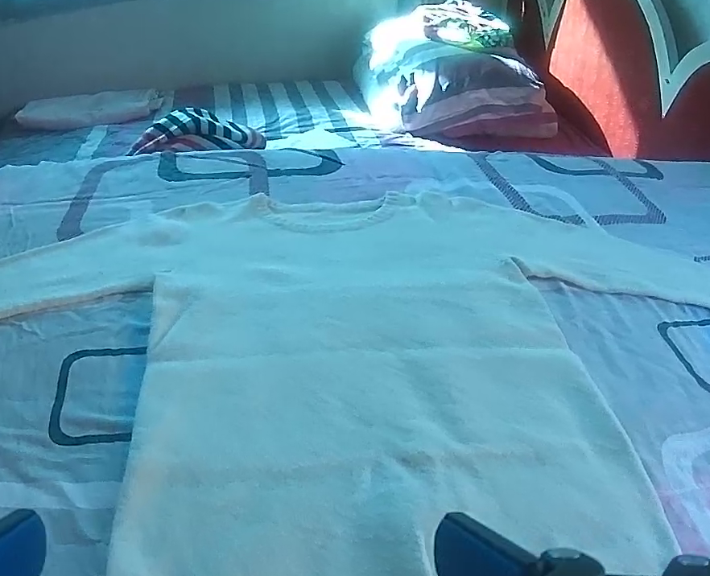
Tell me how far into the scene the spot at (4, 0) sits, measured from the camera.
a) 1.88 meters
b) 1.29 meters
c) 0.89 meters
Answer:
a
Tell me how far into the scene the spot at (65, 538) sits, measured from the camera.
a) 0.16 meters
b) 0.04 meters
c) 0.08 meters
d) 0.31 meters
Answer:
d
Tell me how far into the scene the spot at (658, 10) sits, measured from the camera.
a) 1.36 meters
b) 0.94 meters
Answer:
a
Tell me how far into the scene the spot at (634, 514) sits, measured from the camera.
a) 0.23 meters
b) 0.36 meters
c) 0.15 meters
d) 0.10 meters
Answer:
b
Tell me how far into the scene the spot at (273, 94) sits, measured from the camera.
a) 1.34 meters
b) 0.87 meters
c) 2.08 meters
Answer:
c
